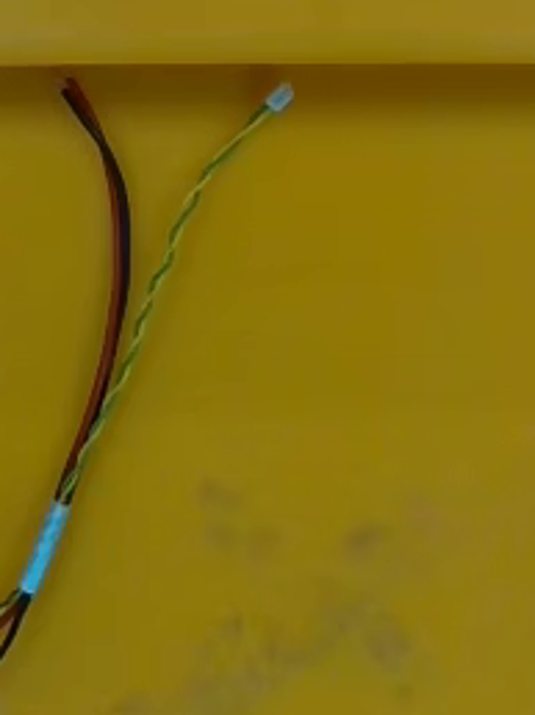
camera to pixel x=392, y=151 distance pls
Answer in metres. 0.233 metres.
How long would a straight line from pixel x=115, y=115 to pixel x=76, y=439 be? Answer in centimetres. 7.6 centimetres.
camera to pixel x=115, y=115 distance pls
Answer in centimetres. 23.3 centimetres.
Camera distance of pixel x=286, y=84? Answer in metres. 0.229 metres.
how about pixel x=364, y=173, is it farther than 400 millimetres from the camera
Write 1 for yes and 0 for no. 0
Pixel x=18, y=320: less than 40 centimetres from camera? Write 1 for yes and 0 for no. 1
